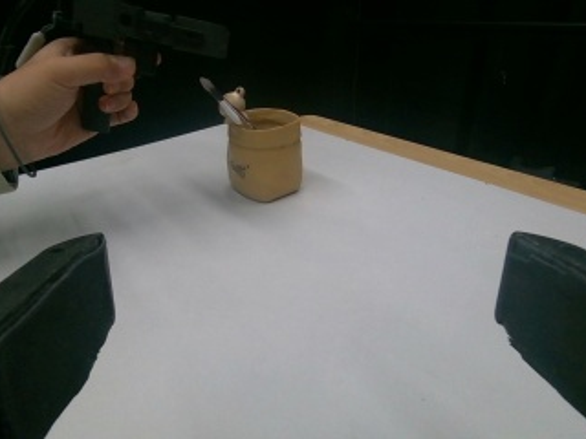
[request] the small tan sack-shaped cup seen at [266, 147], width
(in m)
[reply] Maybe 0.074 m.
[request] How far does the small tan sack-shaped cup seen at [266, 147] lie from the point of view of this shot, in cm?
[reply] 38.0 cm or so.
